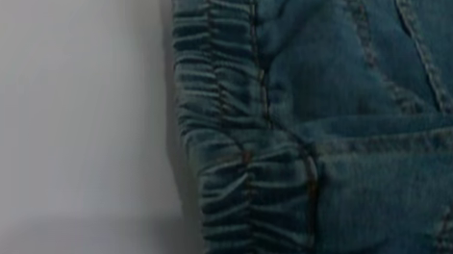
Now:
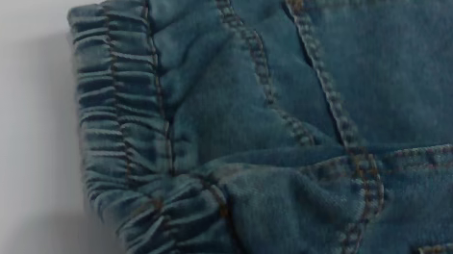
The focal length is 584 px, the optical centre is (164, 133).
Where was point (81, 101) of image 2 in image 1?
[175, 45]
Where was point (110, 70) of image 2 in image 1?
[206, 16]
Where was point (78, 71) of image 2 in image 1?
[174, 16]
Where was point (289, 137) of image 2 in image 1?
[390, 99]
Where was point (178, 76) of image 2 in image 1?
[275, 28]
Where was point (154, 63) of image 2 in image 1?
[251, 12]
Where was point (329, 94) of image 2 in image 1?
[428, 66]
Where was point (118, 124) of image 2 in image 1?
[213, 68]
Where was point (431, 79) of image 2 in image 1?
out of view
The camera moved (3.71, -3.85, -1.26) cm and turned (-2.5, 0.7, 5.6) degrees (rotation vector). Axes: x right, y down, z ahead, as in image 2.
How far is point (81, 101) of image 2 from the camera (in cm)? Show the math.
Match in image 1: (175, 45)
Lens distortion: small
Without the rotation = (175, 45) rotated by (2.5, -0.7, -5.6) degrees = (158, 18)
Disparity in y = 18 - 101 = -83 px
Pixels from centre = 18 - 133 = -115 px
Depth = (focal length * move down - pixels from centre * move ahead) / disparity = (584 * (-3.85) - (-115) * (-1.26)) / (-83) = (-2248.4 - 144.9) / (-83) = -2393.3 / (-83) = 28.8 cm
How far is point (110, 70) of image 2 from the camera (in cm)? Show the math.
Match in image 1: (206, 16)
Lens distortion: small
Without the rotation = (206, 16) rotated by (2.5, -0.7, -5.6) degrees = (186, -14)
Disparity in y = -14 - 70 = -84 px
Pixels from centre = -14 - 133 = -147 px
Depth = (focal length * move down - pixels from centre * move ahead) / disparity = (584 * (-3.85) - (-147) * (-1.26)) / (-84) = (-2248.4 - 185.22) / (-84) = -2433.62 / (-84) = 29.0 cm
